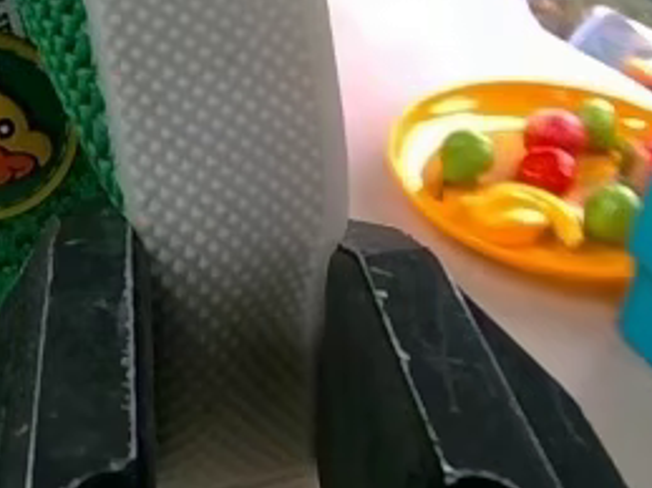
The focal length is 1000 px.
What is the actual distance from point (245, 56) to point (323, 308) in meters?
0.024

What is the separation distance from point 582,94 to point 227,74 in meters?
0.644

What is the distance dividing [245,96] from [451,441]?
0.033 meters

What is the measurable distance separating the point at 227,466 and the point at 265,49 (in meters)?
0.039

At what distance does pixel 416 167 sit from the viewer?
1.987 feet

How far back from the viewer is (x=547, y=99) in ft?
2.241

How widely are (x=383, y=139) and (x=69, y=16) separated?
1.837 feet

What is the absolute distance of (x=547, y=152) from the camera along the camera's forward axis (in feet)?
1.988

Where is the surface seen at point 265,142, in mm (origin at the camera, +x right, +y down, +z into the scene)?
(-5, -9, 85)

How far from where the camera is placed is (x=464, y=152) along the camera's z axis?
0.596m

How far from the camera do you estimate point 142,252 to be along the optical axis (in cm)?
8.3

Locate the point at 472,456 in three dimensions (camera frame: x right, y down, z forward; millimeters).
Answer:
(9, 14, 67)

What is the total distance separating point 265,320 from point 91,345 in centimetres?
2.4

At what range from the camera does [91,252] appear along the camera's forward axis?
0.078 metres

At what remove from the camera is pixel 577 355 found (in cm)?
50.3

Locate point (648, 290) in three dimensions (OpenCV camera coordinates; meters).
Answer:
(0.146, 0.021, 0.491)

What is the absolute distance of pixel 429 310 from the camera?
0.257ft

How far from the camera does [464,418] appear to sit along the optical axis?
69 mm
